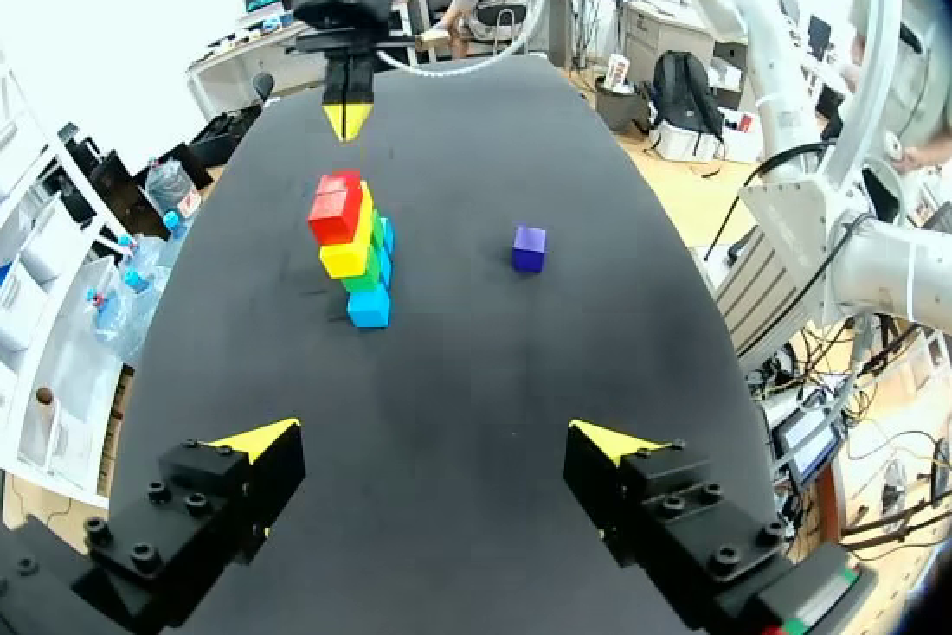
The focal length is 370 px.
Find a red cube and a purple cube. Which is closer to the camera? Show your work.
Red cube: at (333, 220), depth ≈ 26.5 cm
Purple cube: at (528, 250), depth ≈ 33.0 cm
Compare the depths: 26.5 < 33.0
Closer: red cube
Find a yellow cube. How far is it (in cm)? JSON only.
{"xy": [343, 260], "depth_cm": 28.6}
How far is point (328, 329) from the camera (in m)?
0.35
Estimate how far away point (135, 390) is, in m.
0.33
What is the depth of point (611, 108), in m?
1.63
